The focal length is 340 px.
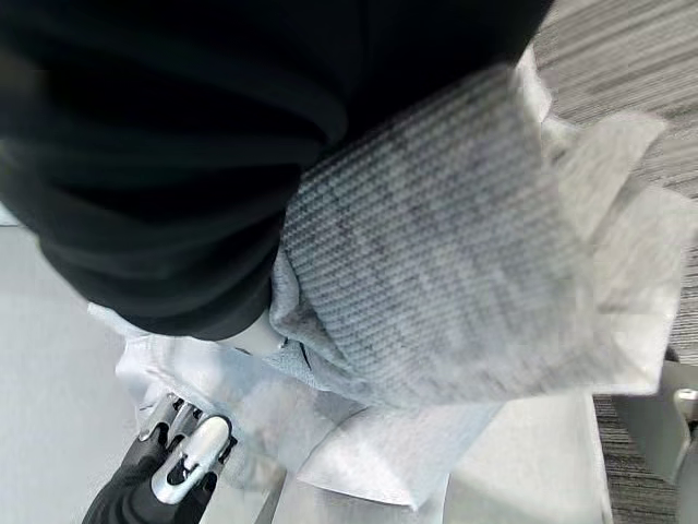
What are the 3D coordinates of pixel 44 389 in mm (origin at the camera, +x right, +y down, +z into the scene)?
(-393, 151, 469)

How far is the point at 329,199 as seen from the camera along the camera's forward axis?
0.273 feet

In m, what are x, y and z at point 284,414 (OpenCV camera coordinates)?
(-0.031, 0.086, 0.218)

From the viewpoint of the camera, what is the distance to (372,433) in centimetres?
19.2

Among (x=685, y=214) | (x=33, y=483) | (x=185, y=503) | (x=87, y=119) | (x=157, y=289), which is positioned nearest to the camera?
(x=87, y=119)

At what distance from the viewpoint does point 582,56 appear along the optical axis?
1.710 ft

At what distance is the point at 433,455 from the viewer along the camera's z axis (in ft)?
0.604

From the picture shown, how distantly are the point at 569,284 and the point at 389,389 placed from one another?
5.5 cm

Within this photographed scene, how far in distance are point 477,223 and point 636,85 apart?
0.628 metres

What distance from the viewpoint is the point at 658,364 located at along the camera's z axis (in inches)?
3.61

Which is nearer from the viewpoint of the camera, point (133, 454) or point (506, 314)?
point (506, 314)

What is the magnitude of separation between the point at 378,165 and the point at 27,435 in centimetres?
61.6

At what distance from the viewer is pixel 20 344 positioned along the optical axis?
0.452m

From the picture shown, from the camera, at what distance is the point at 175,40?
0.149 feet

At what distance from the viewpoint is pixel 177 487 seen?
0.674 ft

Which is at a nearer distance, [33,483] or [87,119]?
[87,119]
